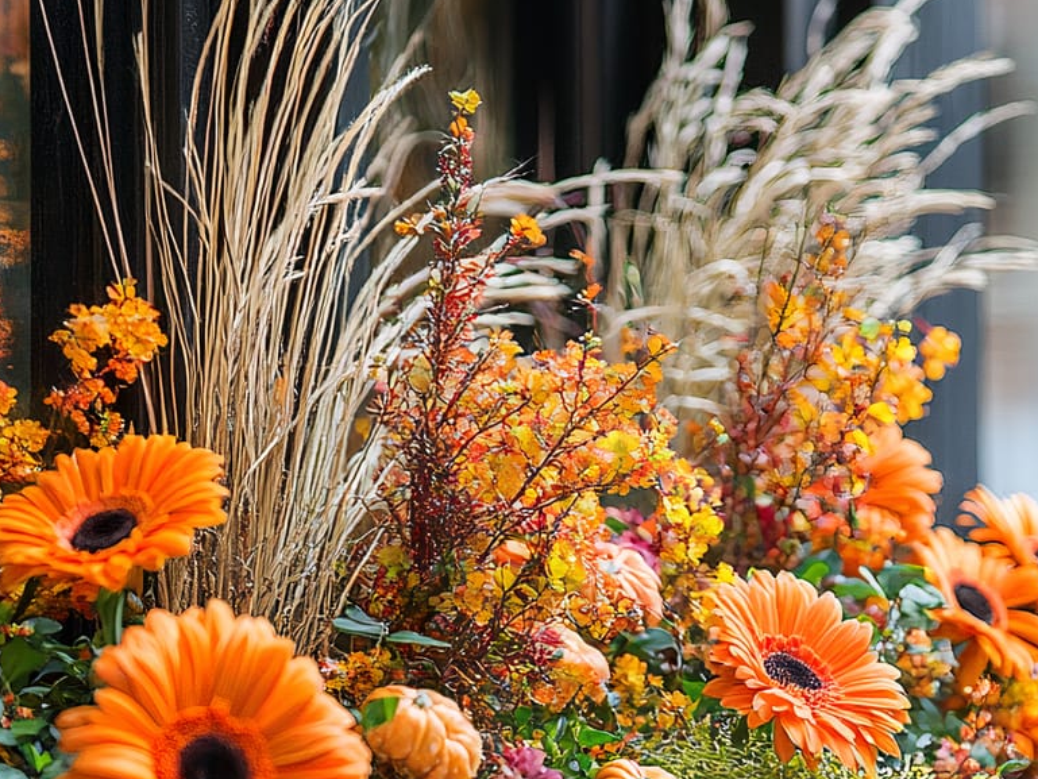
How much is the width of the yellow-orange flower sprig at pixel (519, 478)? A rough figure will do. 113 mm.
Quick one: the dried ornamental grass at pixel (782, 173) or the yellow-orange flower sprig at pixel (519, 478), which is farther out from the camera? The dried ornamental grass.
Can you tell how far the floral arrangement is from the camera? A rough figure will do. 1099 mm.
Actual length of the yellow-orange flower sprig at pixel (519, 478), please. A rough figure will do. 218 mm.
